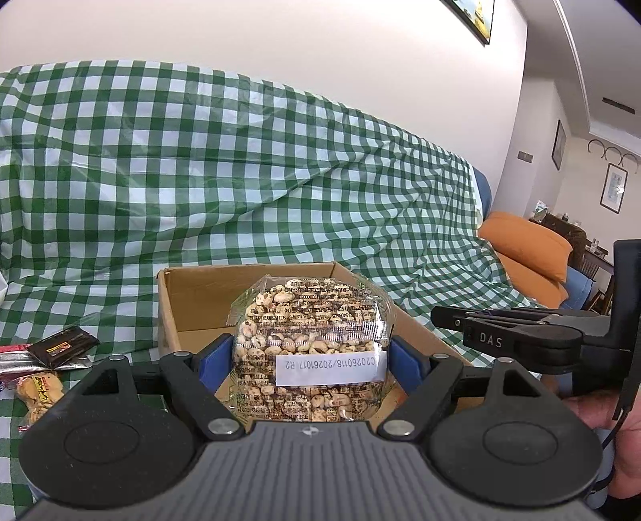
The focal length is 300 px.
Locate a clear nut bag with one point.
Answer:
(311,345)

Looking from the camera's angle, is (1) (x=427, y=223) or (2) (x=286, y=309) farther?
(1) (x=427, y=223)

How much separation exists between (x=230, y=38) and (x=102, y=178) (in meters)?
0.47

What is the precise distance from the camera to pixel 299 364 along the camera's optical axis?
0.375 feet

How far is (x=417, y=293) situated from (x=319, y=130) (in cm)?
50.1

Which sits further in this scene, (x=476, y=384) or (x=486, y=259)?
(x=486, y=259)

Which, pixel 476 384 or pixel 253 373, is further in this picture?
pixel 253 373

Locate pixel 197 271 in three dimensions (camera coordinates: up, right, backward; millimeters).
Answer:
(-5, -147, -360)

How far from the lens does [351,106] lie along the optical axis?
837 millimetres

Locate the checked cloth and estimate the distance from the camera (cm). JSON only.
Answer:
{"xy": [281, 180], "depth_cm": 65.3}

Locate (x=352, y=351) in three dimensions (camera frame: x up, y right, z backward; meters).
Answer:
(-0.034, 0.016, -0.117)

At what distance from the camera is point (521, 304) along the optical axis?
832 millimetres

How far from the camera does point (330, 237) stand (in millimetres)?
721

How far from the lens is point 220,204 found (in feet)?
1.87

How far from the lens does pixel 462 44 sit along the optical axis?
3.283 ft

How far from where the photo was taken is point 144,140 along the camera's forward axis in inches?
18.58

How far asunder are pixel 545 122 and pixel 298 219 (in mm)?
3044

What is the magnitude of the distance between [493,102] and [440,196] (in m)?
0.97

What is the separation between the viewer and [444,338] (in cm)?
60.0
